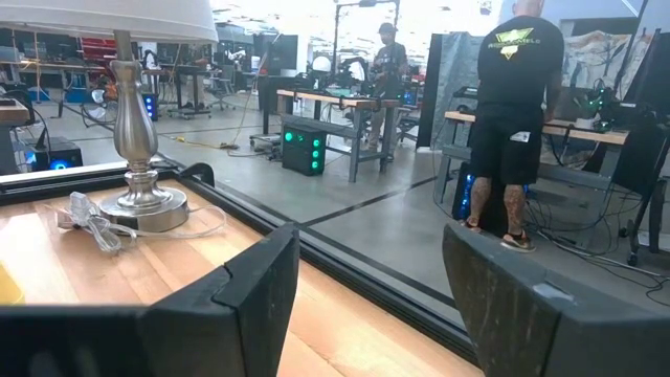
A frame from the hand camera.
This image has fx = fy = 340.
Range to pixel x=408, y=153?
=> 5.13 m
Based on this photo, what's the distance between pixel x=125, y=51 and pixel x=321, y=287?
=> 0.43 m
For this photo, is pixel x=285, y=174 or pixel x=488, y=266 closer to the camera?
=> pixel x=488, y=266
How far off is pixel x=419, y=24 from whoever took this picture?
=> 4.24 m
